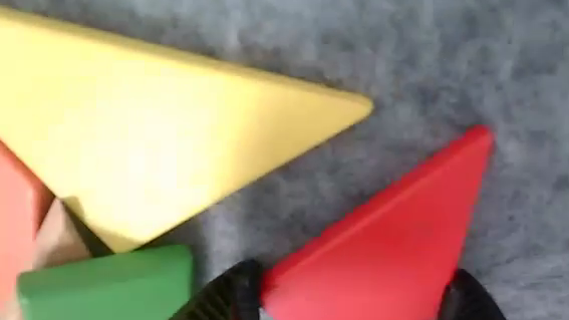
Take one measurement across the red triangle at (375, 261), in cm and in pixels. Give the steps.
True size ≈ 3.5 cm
Endpoints: (309, 243), (449, 283)
Size in the image = sqrt((449 - 309)^2 + (283 - 243)^2) = 146 px
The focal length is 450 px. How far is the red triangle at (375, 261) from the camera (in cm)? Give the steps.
Depth = focal length * true size / size in the image = 450 * 3.5 / 146 = 10.8 cm
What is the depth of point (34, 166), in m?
0.097
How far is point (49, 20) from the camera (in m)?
0.088
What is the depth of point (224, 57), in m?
0.094
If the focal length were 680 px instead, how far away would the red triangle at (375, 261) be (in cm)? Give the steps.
Depth = focal length * true size / size in the image = 680 * 3.5 / 146 = 16.3 cm
